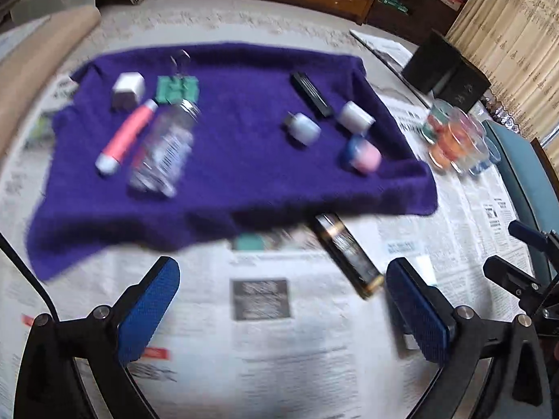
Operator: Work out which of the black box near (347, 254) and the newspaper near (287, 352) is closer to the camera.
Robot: It looks like the newspaper is nearer.
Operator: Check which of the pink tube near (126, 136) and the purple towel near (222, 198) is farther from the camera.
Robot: The pink tube, by depth.
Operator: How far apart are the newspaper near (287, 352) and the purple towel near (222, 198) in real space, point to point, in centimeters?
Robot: The distance is about 11.4 cm.
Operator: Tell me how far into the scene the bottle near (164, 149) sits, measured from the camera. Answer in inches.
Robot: I'd estimate 6.2 in.
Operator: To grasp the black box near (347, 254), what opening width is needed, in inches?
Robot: Looks like 1.0 in.
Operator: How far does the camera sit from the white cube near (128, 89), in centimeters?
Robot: Approximately 19.1 cm.
